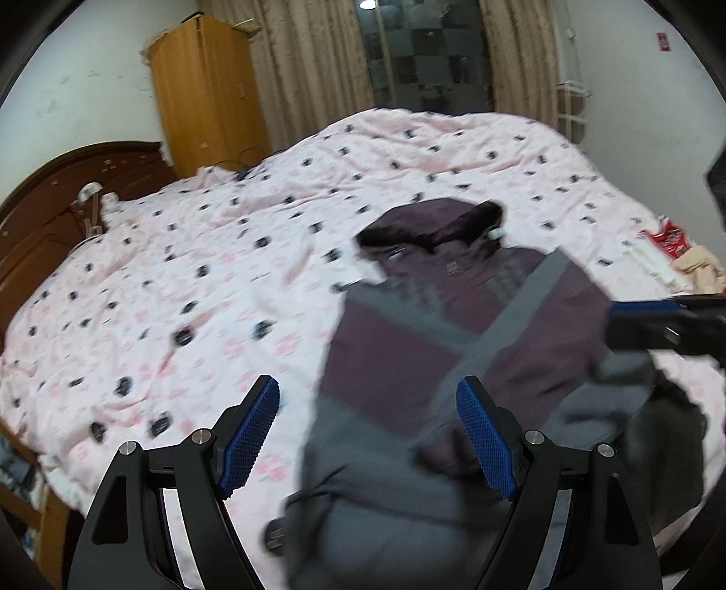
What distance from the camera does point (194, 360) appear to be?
272 millimetres

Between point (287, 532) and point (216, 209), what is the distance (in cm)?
80.3

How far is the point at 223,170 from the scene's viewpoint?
3.377ft

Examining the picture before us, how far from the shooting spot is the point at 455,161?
0.615 m

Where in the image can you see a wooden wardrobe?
[204,91]

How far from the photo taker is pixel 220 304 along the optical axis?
0.349 meters

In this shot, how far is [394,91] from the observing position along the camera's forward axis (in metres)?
1.560

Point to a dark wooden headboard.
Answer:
(41, 213)

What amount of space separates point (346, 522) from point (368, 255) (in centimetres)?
31.1

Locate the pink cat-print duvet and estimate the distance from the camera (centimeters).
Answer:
(218, 291), 38.1 centimeters

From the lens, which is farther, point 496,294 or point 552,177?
point 552,177

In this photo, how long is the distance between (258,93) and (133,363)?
215.6 cm

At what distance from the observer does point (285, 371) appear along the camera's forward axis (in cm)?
23.3

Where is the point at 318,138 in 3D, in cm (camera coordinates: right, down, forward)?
(-14.7, -53.8, 76.6)

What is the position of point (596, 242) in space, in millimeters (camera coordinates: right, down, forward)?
(331, -93, 289)

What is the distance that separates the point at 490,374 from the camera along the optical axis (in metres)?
0.171

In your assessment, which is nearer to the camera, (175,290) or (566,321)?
(566,321)

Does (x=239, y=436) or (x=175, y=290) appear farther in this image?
(x=175, y=290)

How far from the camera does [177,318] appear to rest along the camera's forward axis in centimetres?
34.6

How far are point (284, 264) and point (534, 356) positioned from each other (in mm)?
329
